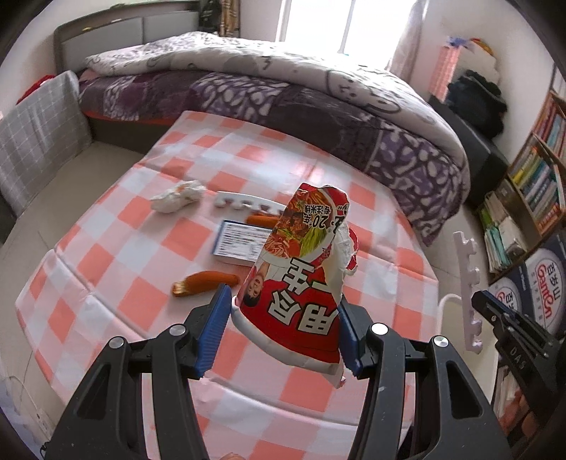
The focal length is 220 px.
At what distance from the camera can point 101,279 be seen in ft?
0.76

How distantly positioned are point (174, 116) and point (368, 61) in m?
2.29

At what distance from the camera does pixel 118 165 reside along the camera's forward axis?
0.77m

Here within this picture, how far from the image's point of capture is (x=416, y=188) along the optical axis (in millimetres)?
441

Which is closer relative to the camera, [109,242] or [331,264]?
[331,264]

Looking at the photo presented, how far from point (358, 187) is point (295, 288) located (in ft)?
1.23

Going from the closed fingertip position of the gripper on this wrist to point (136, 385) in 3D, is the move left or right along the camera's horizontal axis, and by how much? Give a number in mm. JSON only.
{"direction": "left", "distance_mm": 53}

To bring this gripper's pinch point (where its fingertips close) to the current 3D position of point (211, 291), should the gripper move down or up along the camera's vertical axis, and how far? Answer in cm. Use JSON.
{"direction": "down", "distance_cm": 3.5}

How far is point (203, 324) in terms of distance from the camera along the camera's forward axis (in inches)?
3.08

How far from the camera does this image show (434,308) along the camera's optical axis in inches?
10.77

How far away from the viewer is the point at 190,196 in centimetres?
31.3

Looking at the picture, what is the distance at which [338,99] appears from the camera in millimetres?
477

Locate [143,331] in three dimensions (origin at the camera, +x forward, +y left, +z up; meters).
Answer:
(0.209, 0.165, -0.117)

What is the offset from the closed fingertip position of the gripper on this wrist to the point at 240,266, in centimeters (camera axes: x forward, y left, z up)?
(15.2, 5.0, -0.7)

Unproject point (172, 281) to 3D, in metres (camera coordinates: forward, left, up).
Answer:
(0.254, 0.138, -0.060)

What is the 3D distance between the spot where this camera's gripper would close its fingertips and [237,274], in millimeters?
154

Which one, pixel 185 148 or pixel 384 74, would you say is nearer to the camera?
pixel 185 148

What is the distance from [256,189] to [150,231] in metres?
0.18

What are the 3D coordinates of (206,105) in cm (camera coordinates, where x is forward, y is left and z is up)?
(50.6, 20.0, 36.0)

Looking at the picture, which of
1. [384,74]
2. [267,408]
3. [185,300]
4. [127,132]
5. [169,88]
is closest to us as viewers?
[267,408]

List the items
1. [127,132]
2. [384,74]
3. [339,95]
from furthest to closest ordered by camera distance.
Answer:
[384,74]
[127,132]
[339,95]

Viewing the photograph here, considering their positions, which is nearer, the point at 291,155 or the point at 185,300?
the point at 185,300

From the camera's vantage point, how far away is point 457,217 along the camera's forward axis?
0.86 m

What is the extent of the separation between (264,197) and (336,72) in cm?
43.2

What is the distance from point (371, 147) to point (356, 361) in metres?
0.49

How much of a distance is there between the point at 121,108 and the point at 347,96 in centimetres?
83.7

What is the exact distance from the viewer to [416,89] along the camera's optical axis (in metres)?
1.58
